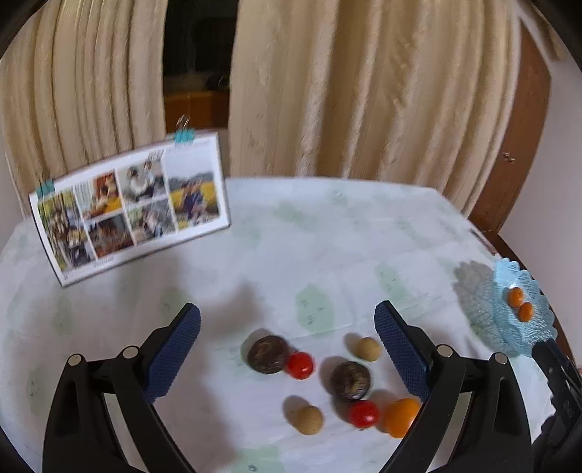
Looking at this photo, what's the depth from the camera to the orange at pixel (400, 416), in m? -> Roughly 0.133 m.
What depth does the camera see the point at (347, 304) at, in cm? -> Roughly 25.6 cm.
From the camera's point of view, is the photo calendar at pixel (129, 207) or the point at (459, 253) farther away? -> The point at (459, 253), it's more distant.
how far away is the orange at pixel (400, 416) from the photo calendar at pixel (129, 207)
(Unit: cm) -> Best guess: 37.5 cm.
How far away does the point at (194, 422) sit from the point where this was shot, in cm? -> Close to 13.4 cm.
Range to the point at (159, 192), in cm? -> I'd estimate 25.7 cm.
